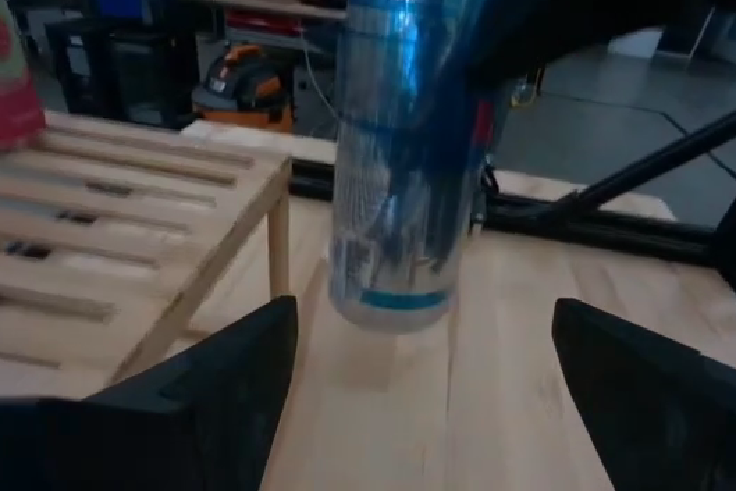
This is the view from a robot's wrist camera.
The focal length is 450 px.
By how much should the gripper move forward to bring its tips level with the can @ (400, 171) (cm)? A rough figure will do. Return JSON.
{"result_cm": 6}
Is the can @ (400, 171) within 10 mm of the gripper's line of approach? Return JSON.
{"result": false}
